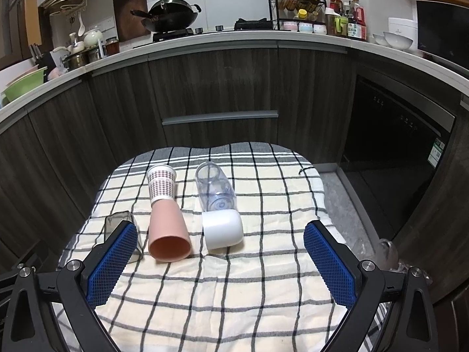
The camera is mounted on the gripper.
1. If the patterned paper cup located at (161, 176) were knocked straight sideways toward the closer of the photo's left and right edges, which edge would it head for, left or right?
Left.
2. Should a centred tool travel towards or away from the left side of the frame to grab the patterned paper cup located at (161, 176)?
Towards.
